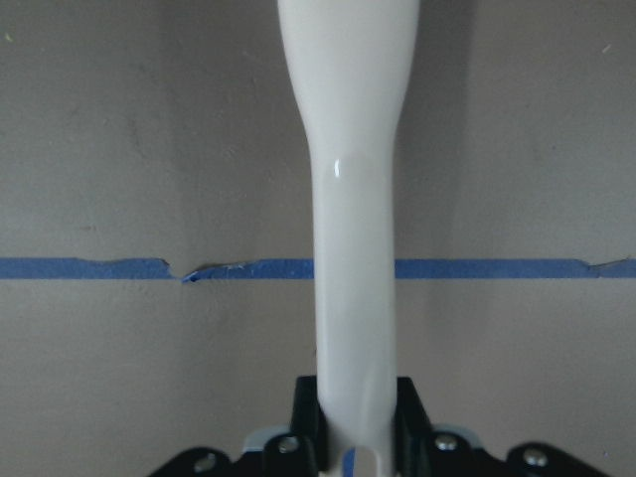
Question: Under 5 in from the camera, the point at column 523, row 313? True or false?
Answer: False

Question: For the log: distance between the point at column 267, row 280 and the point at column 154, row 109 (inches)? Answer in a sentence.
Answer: The Euclidean distance from the point at column 267, row 280 to the point at column 154, row 109 measures 3.3 in.

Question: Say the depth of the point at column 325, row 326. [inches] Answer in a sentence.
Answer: The point at column 325, row 326 appears at a camera distance of 5.3 in.

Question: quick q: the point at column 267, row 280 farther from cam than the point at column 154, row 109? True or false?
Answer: True

